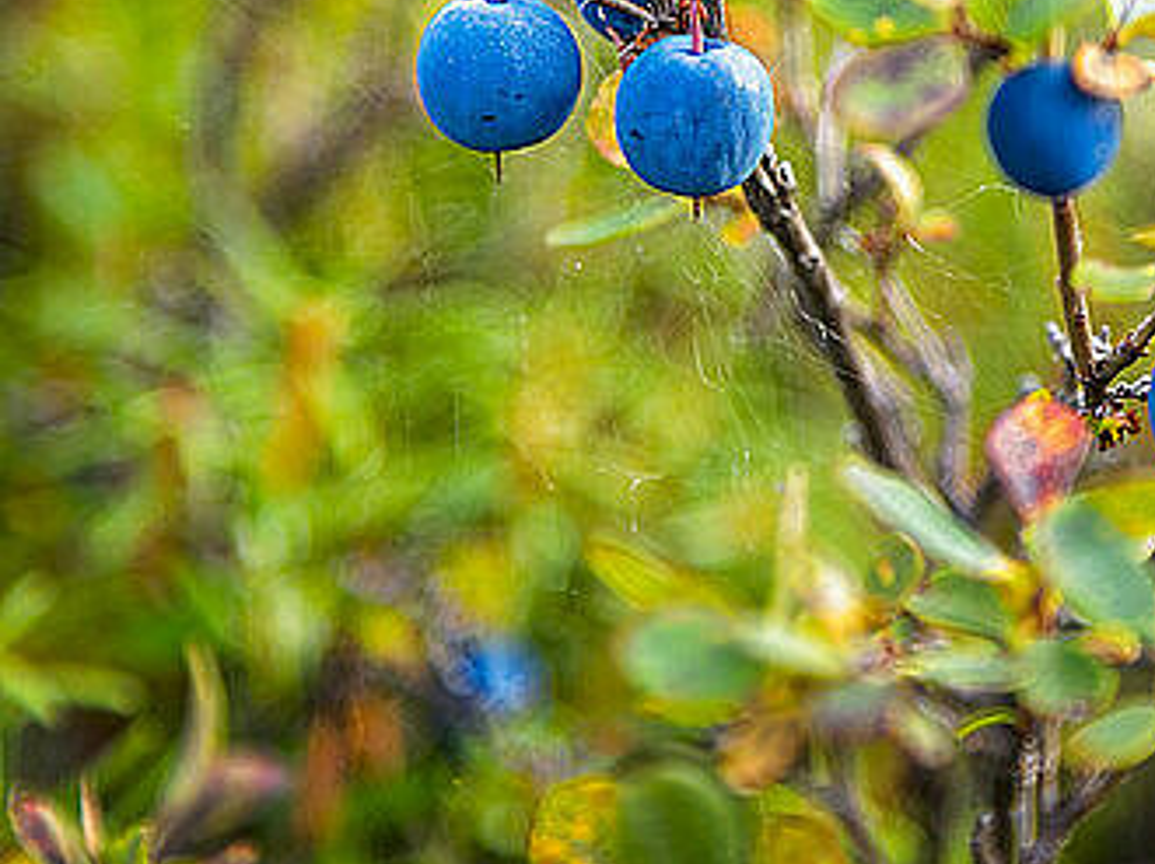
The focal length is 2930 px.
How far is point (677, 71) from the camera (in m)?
0.142
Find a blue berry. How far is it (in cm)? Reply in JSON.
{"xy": [498, 71], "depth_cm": 15.2}
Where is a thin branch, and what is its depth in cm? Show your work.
Position in the image: (831, 320)
Endpoints: (761, 159), (915, 480)
Size in the image = √((915 − 761)² + (480 − 159)²) = 356 px
Actual size ≈ 1.9 cm
Distance from the camera = focal length × actual size / size in the image = 2930 × 1.9 / 356 = 15.6 cm
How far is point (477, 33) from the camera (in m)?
0.152
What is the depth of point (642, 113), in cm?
14.3
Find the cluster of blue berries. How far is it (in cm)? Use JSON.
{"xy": [670, 78], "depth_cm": 14.2}
